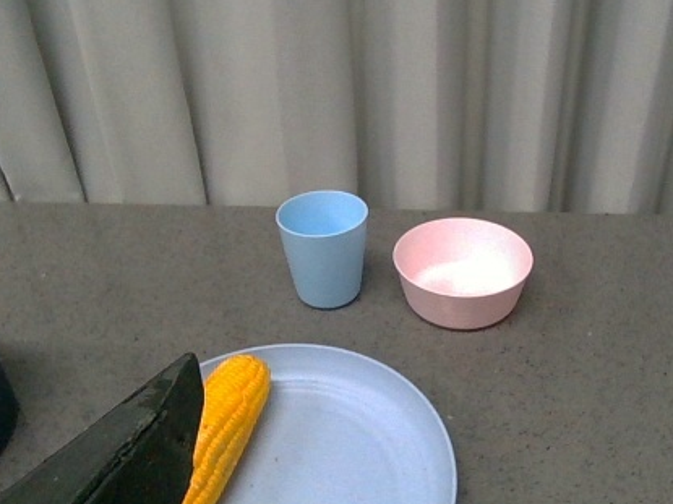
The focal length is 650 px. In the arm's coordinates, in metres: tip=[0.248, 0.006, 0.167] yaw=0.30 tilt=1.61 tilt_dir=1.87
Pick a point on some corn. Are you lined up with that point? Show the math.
Corn: pixel (216, 452)
Where the gripper would land, going straight down: below the image
Gap right in the image ≈ -0.125 m
Gap up in the image ≈ 0.199 m
Image right, in the arm's axes = (cos(yaw), sin(yaw)) = (cos(0.30), sin(0.30)) = (0.955, 0.296)
Image up, in the arm's axes = (-sin(yaw), cos(yaw)) = (-0.296, 0.955)
Move = gap right * image right + gap up * image up = -0.125 * (0.955, 0.296) + 0.199 * (-0.296, 0.955) = (-0.178, 0.153) m
New position = tip + move = (0.248, 0.006) + (-0.178, 0.153) = (0.070, 0.159) m
Length of the move = sqrt((-0.178)^2 + 0.153^2) = 0.235 m
Lined up (within 0.02 m)? 0.235 >= 0.02, so no
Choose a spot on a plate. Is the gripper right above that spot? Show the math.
Plate: pixel (354, 477)
Where the gripper would land, going straight down: below the image
Gap right in the image ≈ -0.046 m
Gap up in the image ≈ 0.211 m
Image right, in the arm's axes = (cos(yaw), sin(yaw)) = (cos(0.30), sin(0.30)) = (0.955, 0.296)
Image up, in the arm's axes = (-sin(yaw), cos(yaw)) = (-0.296, 0.955)
Move = gap right * image right + gap up * image up = -0.046 * (0.955, 0.296) + 0.211 * (-0.296, 0.955) = (-0.106, 0.188) m
New position = tip + move = (0.248, 0.006) + (-0.106, 0.188) = (0.142, 0.194) m
Length of the move = sqrt((-0.106)^2 + 0.188^2) = 0.216 m
Lined up (within 0.02 m)? 0.216 >= 0.02, so no
